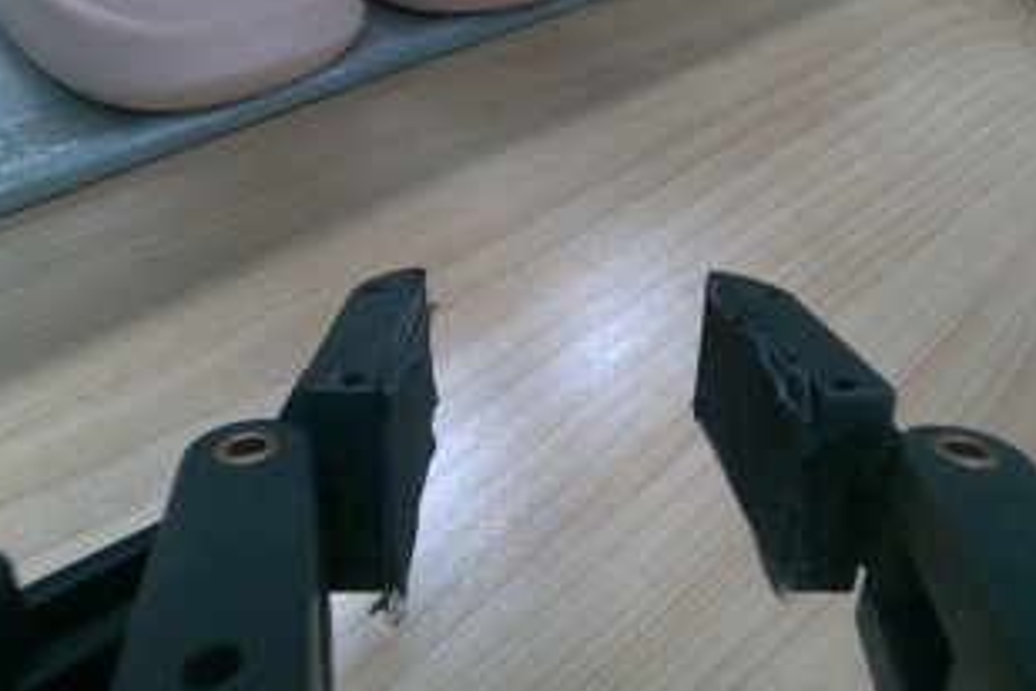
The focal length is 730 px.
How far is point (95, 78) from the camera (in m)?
0.175
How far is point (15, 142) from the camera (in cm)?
18.2
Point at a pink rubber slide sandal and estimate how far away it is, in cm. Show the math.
Pixel: (172, 25)
Opposite edges: (1, 25), (360, 25)
Apparent size = 360 - 1 = 359 px
Actual size ~ 8.9 cm
Distance from the camera = focal length * actual size / apparent size = 730 * 8.9 / 359 = 18.1 cm
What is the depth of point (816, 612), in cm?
16.3
